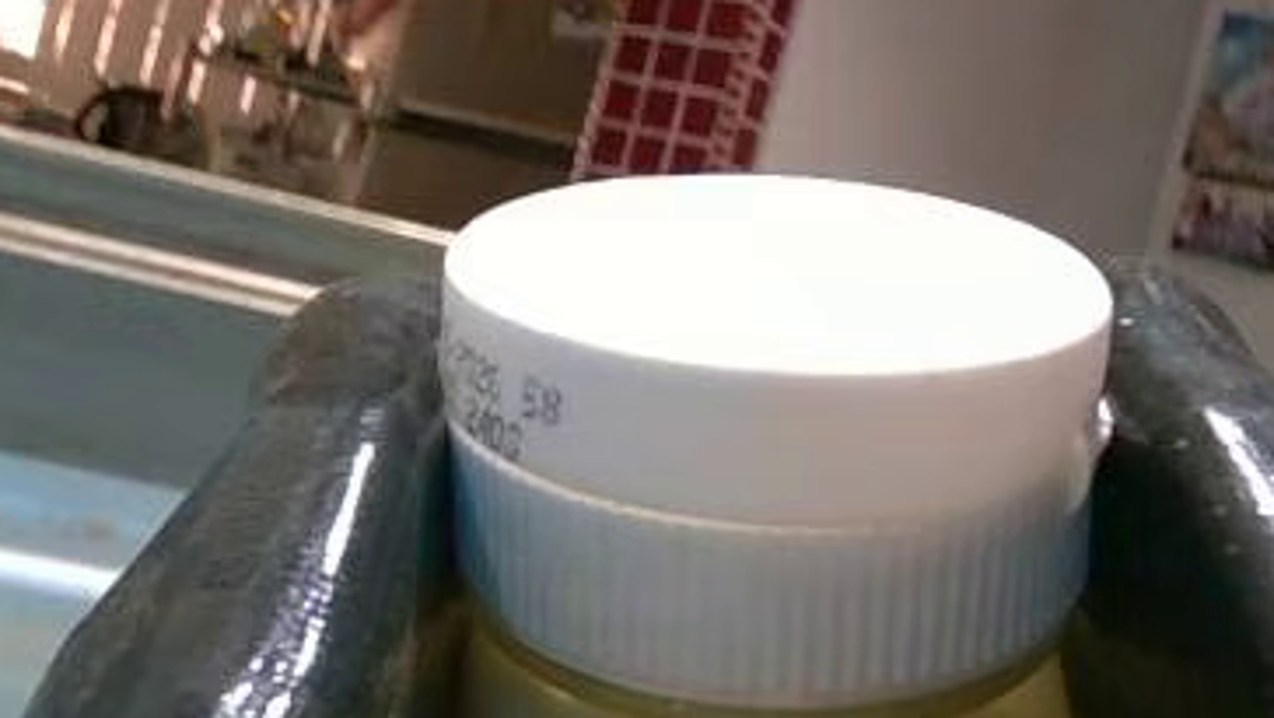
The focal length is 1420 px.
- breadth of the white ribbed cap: 1.3 inches.
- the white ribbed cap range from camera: 2.5 inches.
